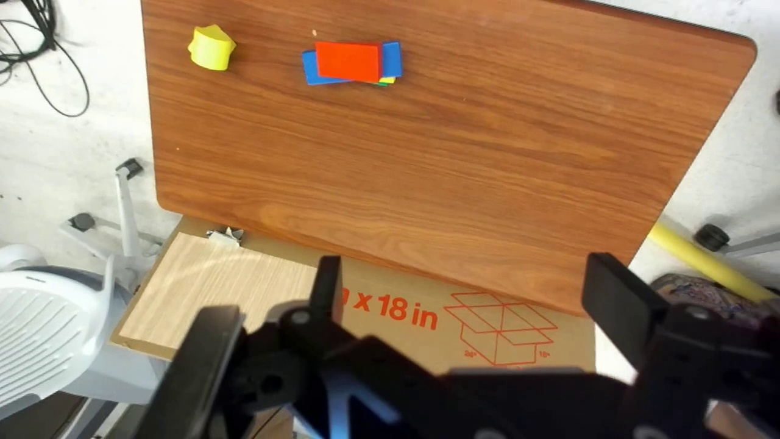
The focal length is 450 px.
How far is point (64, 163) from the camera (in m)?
1.609
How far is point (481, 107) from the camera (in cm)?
46.6
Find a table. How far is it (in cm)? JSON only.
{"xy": [457, 164], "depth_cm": 50.2}
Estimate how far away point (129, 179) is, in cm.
156.7
